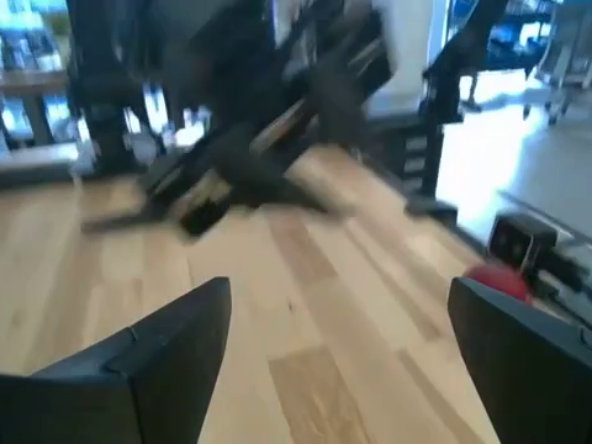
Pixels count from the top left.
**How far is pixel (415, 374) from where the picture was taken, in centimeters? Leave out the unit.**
27.5

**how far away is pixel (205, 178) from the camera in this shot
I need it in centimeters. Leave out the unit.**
22.2

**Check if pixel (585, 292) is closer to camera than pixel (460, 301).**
No.

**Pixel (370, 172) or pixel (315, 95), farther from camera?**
pixel (370, 172)

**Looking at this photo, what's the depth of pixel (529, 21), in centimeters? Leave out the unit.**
350.5

